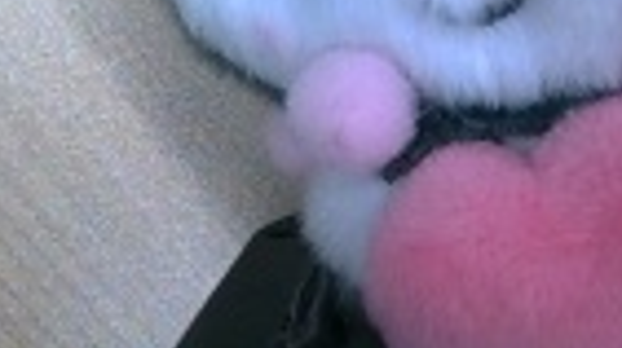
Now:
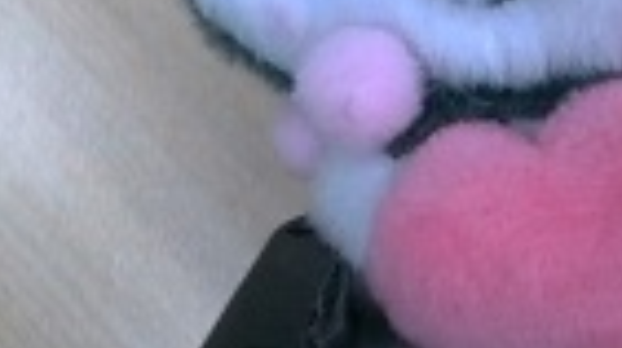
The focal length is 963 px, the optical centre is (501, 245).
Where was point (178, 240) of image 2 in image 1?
[132, 76]
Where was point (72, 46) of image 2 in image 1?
out of view
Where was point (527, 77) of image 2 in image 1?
moved
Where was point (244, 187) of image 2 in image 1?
hidden
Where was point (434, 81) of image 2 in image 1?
moved
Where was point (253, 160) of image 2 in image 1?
out of view
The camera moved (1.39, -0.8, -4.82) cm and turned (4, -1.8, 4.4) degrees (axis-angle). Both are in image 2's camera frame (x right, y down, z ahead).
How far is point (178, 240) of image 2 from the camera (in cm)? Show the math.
In image 1: (132, 76)
Lens distortion: small
With the camera's turn undone = (132, 76) rotated by (-4, 1.8, -4.4) degrees = (160, 173)
Disparity in y = 173 - 240 = -67 px
Pixels from centre = 173 - 245 = -72 px
Depth = (focal length * move down - pixels from centre * move ahead) / disparity = (963 * (-0.8) - (-72) * (-4.82)) / (-67) = (-770.4 - 347.04) / (-67) = -1117.44 / (-67) = 16.7 cm
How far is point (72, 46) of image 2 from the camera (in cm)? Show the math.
In image 1: out of view, so can't triangulate
Depth ≈ 16.3 cm
